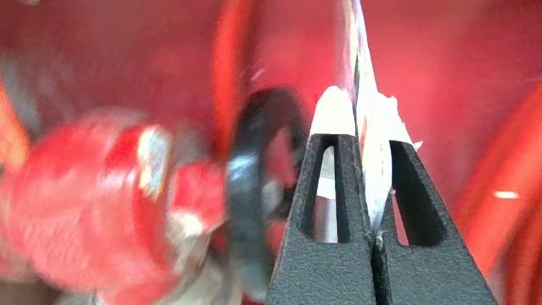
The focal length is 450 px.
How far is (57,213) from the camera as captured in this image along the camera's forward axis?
0.799ft

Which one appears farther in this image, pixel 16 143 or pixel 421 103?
pixel 421 103

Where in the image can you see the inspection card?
(360, 81)

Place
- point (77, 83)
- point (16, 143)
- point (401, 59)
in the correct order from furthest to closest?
1. point (77, 83)
2. point (401, 59)
3. point (16, 143)

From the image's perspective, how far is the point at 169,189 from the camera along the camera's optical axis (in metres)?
0.253

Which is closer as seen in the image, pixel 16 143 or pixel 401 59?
pixel 16 143

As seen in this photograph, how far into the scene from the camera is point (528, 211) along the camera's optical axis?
0.206 metres

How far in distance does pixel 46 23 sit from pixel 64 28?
1.4 centimetres

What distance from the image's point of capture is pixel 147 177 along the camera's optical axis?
0.243 m

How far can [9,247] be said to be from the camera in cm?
26.8

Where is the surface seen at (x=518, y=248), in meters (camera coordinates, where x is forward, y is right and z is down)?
(0.218, 0.126, 0.049)

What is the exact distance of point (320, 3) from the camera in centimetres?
27.2

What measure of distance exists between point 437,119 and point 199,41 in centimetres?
16.8

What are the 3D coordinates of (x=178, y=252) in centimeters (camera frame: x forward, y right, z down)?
(26.3, -5.1, 5.6)

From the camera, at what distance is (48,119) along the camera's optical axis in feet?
1.206

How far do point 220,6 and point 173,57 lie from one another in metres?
0.052

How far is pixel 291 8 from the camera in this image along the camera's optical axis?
0.278 m

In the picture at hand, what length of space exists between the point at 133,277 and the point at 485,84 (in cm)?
23.6
